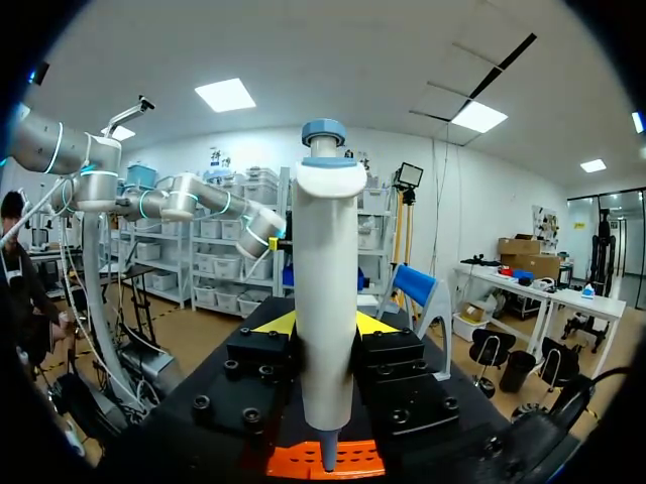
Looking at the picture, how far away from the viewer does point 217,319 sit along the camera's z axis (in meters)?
2.17

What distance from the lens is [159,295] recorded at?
7.446 feet

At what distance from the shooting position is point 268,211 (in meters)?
0.67

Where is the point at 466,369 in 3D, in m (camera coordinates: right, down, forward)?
(1.230, 1.182, 1.293)

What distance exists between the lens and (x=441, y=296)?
38.5cm

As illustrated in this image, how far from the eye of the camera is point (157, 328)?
5.187ft

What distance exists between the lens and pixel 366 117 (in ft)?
7.99

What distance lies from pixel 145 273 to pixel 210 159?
6.689 feet

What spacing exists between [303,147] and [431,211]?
1.98 meters

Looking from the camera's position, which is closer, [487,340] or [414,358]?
[414,358]

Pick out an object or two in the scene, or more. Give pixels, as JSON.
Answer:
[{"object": "pipette", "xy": [325, 303]}]

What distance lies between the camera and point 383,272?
2.59 meters

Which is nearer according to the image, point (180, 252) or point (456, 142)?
point (180, 252)

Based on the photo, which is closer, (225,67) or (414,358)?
(414,358)

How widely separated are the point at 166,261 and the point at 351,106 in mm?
3402

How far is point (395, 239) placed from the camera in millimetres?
2163

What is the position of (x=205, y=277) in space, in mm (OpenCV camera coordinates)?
(-1689, 584, 2569)

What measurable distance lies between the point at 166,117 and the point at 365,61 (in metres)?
2.76
